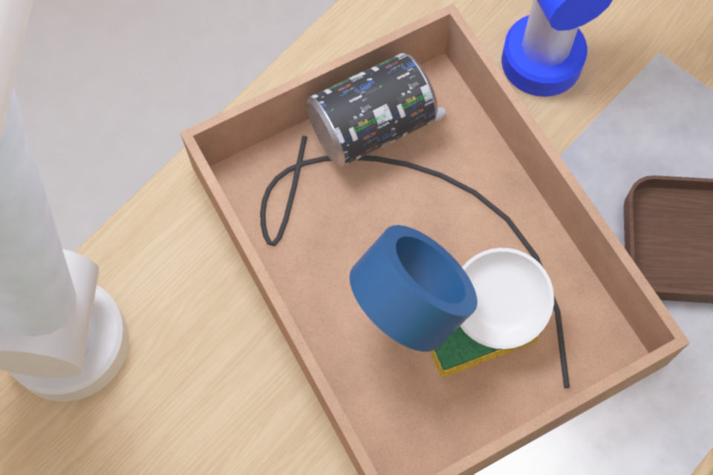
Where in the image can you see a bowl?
(508, 298)

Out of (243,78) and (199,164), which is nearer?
(199,164)

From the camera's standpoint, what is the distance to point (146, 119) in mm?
1836

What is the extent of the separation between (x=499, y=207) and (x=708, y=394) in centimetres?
26.2

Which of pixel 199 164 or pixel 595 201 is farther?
pixel 595 201

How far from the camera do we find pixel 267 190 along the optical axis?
1011mm

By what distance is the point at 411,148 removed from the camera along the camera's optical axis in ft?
3.390

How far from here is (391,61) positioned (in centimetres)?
98.2

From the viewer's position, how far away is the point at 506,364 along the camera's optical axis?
94.7 centimetres

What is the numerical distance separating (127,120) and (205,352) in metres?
0.971

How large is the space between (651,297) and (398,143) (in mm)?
298

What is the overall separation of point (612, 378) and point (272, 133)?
0.414m

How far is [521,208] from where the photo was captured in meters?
1.007

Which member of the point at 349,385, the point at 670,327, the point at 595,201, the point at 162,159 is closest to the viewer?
the point at 670,327

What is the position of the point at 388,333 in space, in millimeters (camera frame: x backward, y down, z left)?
(-844, 80, -27)

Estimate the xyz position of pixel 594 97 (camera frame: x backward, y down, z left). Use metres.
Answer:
(-1.059, -0.146, -0.247)

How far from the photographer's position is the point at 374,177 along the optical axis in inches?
40.22

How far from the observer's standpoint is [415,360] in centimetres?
95.0
